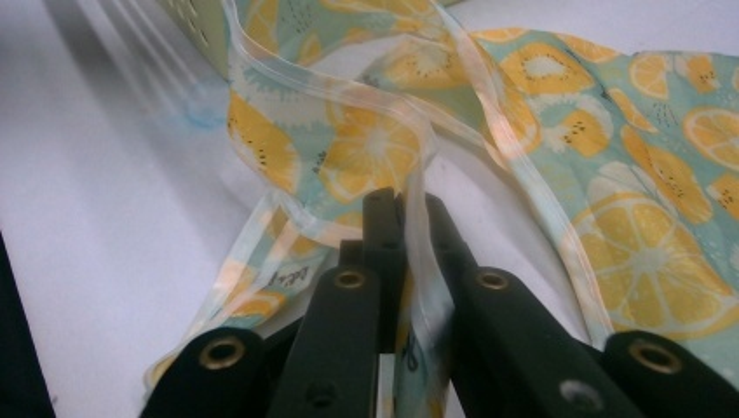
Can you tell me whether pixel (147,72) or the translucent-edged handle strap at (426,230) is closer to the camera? The translucent-edged handle strap at (426,230)
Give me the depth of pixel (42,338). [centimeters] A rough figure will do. 12 cm
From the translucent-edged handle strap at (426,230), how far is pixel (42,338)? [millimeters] 131 mm
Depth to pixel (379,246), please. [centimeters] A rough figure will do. 8 cm
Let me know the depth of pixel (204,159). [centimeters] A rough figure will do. 17 cm
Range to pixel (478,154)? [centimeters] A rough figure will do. 17 cm
